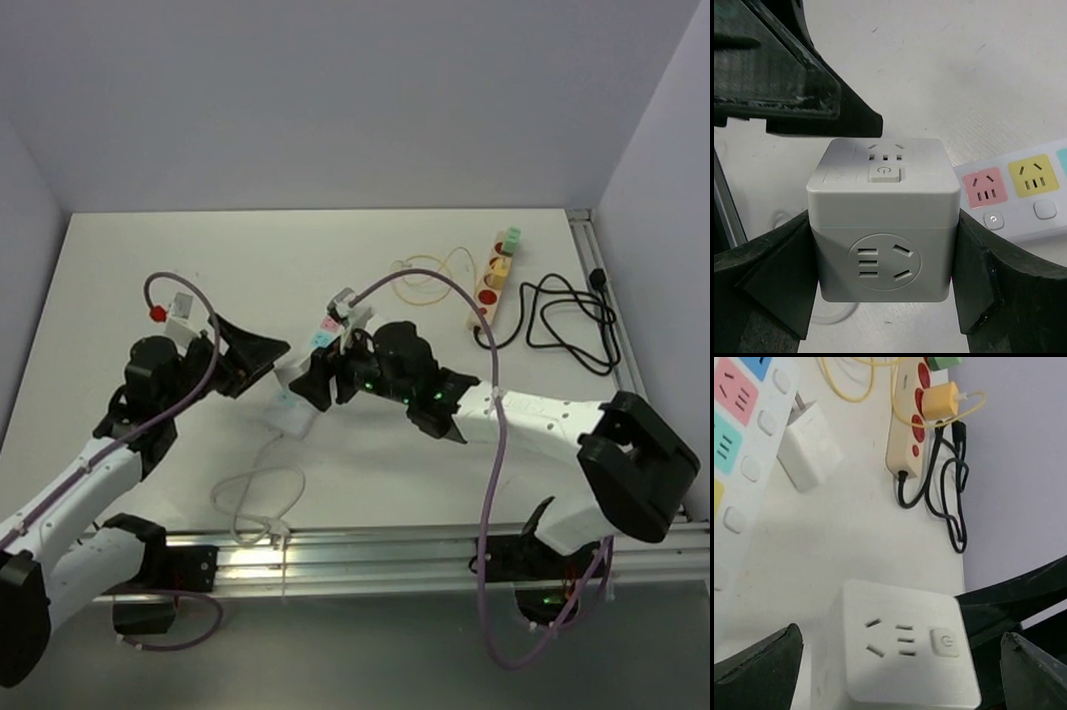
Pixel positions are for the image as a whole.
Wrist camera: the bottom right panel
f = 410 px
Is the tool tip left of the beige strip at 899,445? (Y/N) N
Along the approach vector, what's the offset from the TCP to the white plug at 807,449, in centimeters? 22.6 centimeters
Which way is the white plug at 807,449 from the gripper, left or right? left
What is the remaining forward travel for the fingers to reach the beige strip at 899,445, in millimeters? 393 millimeters
